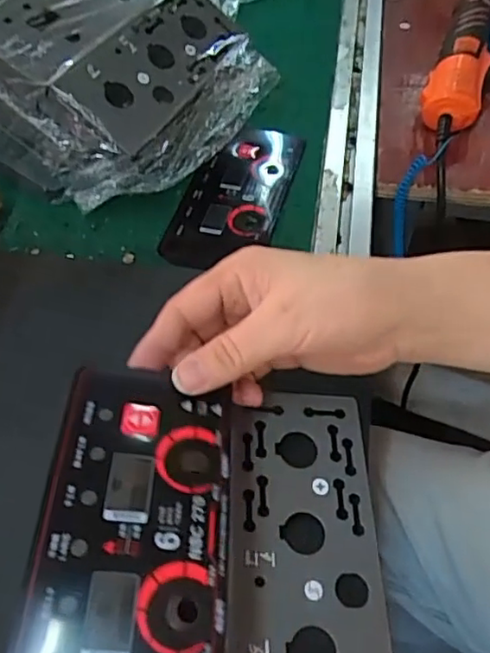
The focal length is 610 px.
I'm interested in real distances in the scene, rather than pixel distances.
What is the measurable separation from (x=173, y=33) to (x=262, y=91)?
8.0 cm

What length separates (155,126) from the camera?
0.416 m

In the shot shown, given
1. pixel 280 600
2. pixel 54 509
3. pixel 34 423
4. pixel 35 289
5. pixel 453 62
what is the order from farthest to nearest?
pixel 453 62, pixel 35 289, pixel 34 423, pixel 280 600, pixel 54 509

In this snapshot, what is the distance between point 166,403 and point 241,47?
1.015ft

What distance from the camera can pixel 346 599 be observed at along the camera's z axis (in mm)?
276

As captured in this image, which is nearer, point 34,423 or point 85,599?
point 85,599

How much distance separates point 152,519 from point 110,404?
5.6cm

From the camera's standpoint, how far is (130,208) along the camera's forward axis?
0.457m

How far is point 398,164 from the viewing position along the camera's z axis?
20.67 inches

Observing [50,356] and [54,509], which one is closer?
[54,509]

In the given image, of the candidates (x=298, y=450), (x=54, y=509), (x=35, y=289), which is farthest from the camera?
(x=35, y=289)

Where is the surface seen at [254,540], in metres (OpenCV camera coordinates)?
(0.004, 0.100, 0.283)

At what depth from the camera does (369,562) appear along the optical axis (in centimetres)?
28.5

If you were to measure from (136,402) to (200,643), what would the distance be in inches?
3.99

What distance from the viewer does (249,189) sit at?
1.506ft

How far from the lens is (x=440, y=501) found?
1.665 feet

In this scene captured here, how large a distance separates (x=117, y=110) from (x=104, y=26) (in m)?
0.071

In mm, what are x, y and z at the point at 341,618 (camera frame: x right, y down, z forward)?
(43, 130, 271)

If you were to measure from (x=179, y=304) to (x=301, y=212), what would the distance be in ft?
0.639

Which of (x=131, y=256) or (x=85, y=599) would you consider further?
(x=131, y=256)

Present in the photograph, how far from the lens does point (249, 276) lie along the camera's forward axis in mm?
278

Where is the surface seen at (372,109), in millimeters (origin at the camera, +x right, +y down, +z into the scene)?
(110, -187, 525)

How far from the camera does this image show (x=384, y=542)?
0.516m
